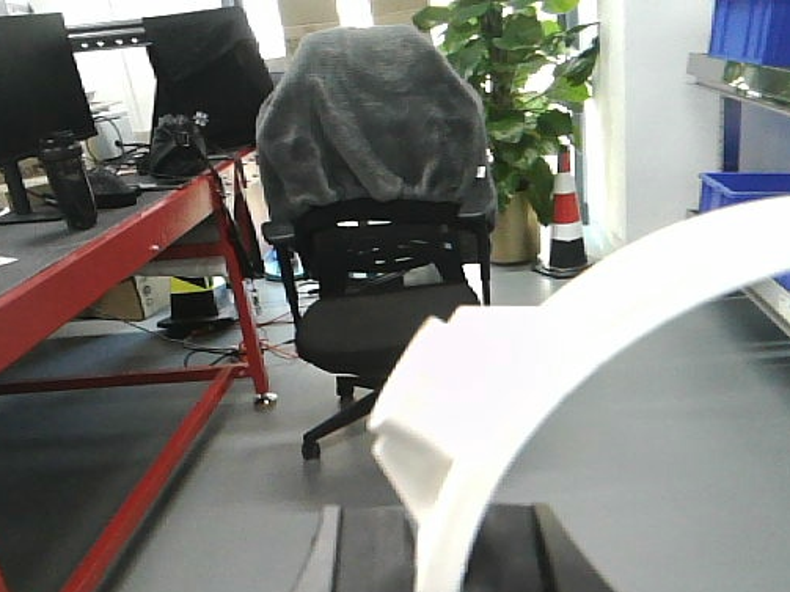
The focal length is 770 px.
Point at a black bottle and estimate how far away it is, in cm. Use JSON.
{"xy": [60, 156], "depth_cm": 168.2}
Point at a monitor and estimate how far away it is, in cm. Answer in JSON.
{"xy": [3, 69], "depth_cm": 179.2}
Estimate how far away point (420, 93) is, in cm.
216.1
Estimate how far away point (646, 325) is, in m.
0.086
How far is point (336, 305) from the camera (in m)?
2.199
